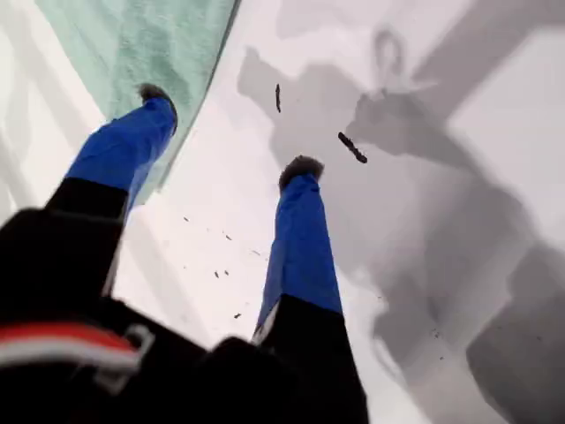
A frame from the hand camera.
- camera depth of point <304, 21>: 15 cm.
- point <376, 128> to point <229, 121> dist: 7 cm.
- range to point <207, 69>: 18 cm.
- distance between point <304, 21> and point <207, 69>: 5 cm.
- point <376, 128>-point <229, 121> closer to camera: Point <376, 128>.
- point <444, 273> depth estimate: 15 cm.
